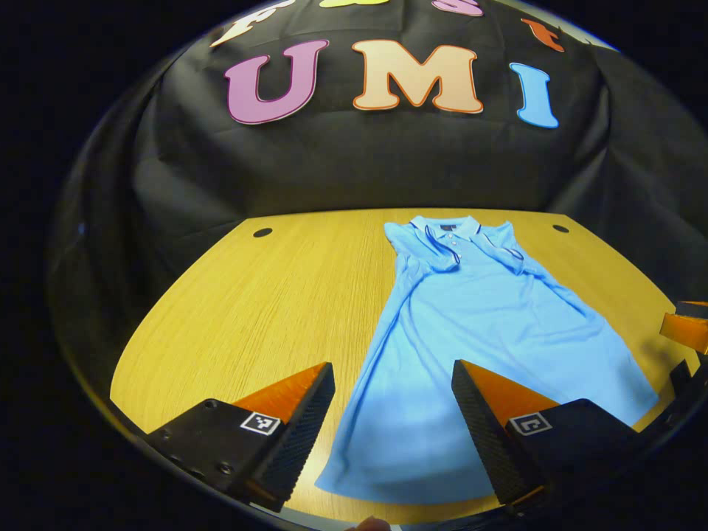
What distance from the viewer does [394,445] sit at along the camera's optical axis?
14.3cm

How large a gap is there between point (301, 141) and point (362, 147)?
16.7 centimetres

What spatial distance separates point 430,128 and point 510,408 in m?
0.639

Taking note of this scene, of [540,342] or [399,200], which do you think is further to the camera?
[399,200]

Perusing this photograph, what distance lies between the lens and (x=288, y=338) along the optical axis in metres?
0.271

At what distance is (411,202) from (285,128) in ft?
1.417

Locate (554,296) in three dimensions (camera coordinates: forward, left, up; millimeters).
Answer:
(248, -288, -51)

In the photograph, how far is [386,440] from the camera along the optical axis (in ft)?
0.488

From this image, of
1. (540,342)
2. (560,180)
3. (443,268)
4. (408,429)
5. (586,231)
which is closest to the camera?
(408,429)

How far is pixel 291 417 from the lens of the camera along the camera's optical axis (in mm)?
79

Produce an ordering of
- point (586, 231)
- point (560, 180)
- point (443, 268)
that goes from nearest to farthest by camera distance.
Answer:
point (443, 268) < point (586, 231) < point (560, 180)

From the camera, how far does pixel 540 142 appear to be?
0.430 meters

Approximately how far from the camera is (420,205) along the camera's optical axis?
2.084 feet

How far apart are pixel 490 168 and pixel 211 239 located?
35.99 inches

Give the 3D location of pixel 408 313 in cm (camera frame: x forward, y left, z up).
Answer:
(27.4, -6.5, -6.6)

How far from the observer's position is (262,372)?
22.8cm

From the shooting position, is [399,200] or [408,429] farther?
[399,200]

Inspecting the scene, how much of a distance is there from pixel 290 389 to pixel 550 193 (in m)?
0.849

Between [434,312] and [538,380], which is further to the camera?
[434,312]

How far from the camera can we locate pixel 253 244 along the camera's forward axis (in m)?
0.532

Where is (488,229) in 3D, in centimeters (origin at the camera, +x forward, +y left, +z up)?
(44.7, -28.9, 9.1)

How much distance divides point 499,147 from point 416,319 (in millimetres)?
581

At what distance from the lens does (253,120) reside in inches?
19.57
